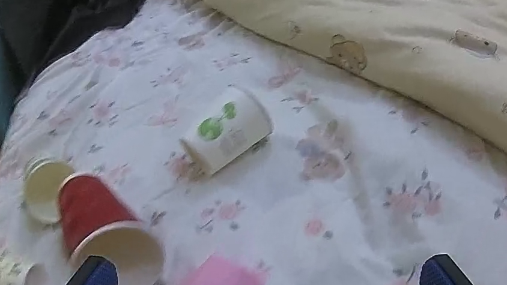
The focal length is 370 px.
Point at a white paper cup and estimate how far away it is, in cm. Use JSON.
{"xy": [238, 121], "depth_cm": 37.0}
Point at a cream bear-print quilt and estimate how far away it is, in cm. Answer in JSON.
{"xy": [468, 5], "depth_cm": 40.6}
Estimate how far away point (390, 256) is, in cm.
28.8
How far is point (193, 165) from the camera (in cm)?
40.5
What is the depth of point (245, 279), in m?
0.259
